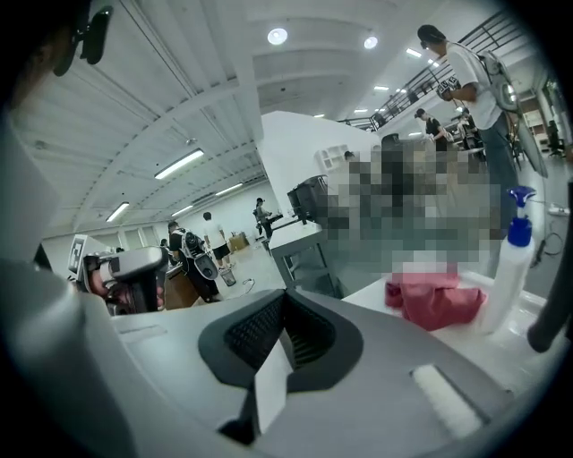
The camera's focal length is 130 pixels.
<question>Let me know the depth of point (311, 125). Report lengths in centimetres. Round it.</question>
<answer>The depth is 346 centimetres.</answer>
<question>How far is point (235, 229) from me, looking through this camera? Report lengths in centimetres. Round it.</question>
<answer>The depth is 504 centimetres.</answer>
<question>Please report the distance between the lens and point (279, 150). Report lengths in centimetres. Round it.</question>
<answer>It's roughly 327 centimetres from the lens.</answer>
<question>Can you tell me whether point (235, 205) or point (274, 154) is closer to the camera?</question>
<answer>point (274, 154)</answer>
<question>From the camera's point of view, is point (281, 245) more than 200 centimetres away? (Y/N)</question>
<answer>N</answer>
